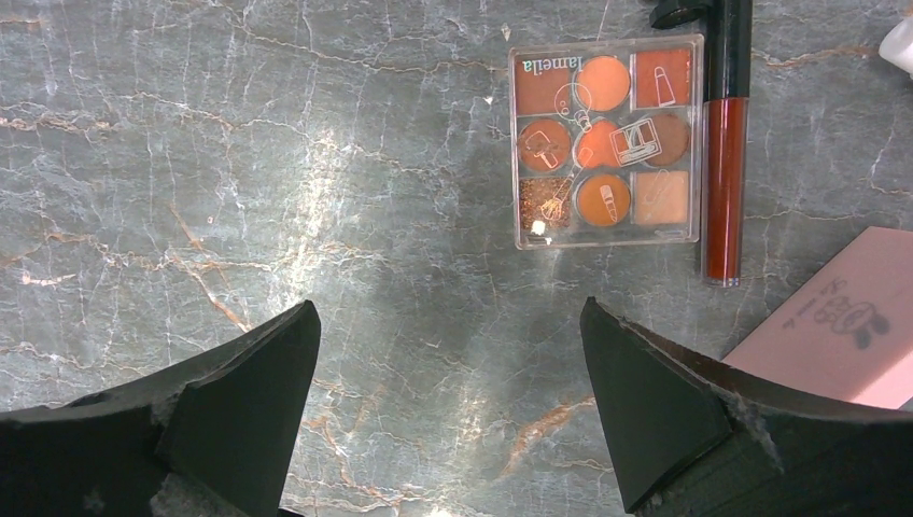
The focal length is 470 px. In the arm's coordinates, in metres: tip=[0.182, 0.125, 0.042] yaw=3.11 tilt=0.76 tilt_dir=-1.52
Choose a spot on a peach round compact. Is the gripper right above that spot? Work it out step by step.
Peach round compact: at (606, 110)
Where the gripper would land: (457, 290)
Error right in the image ~ 0.053 m
Error up in the image ~ 0.067 m
Image right, in the arm's axes = (cos(yaw), sin(yaw)) = (cos(3.11), sin(3.11)) = (-1.000, 0.032)
Image up, in the arm's axes = (-sin(yaw), cos(yaw)) = (-0.032, -1.000)
Move = error right * image right + error up * image up = 0.053 * (-1.000, 0.032) + 0.067 * (-0.032, -1.000) = (-0.055, -0.065) m
Target = tip + move = (0.182, 0.125) + (-0.055, -0.065) = (0.127, 0.060) m
Length of the move = sqrt((-0.055)**2 + (-0.065)**2) = 0.085 m
Lined up (within 0.02 m)? 0.085 >= 0.02, so no
